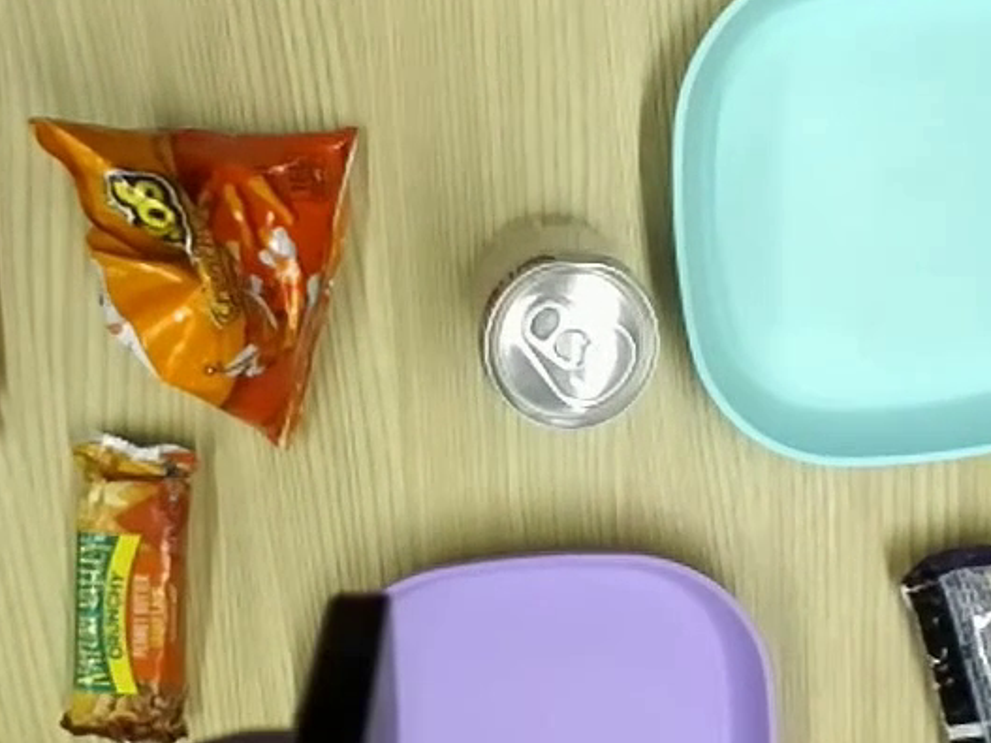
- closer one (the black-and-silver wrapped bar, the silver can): The silver can.
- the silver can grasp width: 5.4 cm.
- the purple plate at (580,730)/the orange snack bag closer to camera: The orange snack bag.
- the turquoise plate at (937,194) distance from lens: 51.9 cm.
